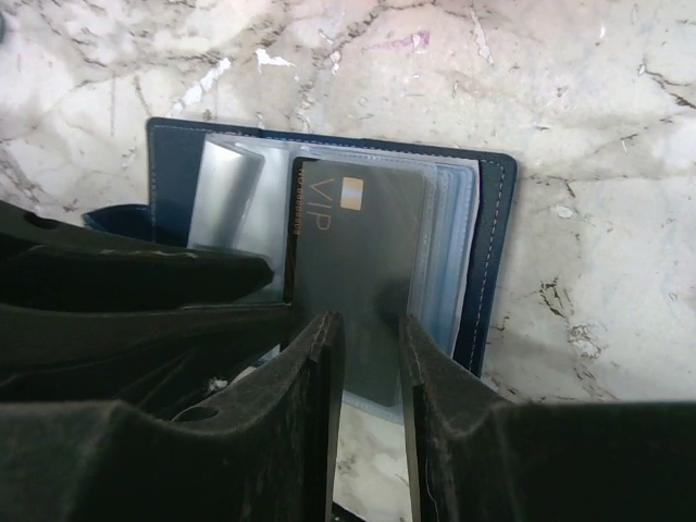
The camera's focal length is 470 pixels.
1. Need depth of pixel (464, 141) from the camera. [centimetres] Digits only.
16.0
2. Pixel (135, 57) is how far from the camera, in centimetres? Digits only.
23.4
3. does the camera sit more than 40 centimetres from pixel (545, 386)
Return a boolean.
False
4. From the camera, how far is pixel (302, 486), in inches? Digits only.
3.3
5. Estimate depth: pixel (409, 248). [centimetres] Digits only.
16.7
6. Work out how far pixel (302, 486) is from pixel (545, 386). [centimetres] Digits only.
10.5
